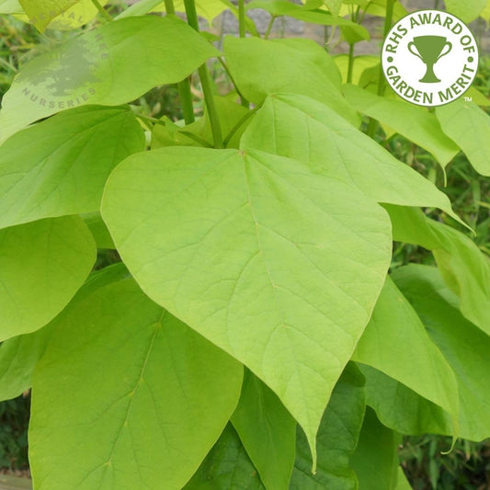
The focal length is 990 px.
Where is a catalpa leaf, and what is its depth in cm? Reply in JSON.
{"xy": [254, 260], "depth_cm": 68.4}
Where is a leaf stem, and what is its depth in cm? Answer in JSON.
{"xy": [240, 124], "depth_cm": 89.0}
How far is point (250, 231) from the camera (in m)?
0.703
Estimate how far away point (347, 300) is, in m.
0.669
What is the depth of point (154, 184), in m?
0.732
